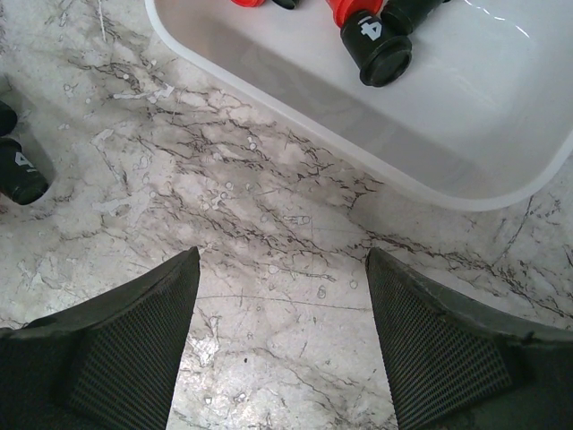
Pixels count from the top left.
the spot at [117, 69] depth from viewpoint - 10 in.
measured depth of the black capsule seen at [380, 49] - 8 in.
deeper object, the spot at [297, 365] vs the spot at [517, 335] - The spot at [297, 365].
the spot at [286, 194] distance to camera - 10 in.
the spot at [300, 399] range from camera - 9 in.
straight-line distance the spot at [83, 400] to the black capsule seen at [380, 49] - 9 in.
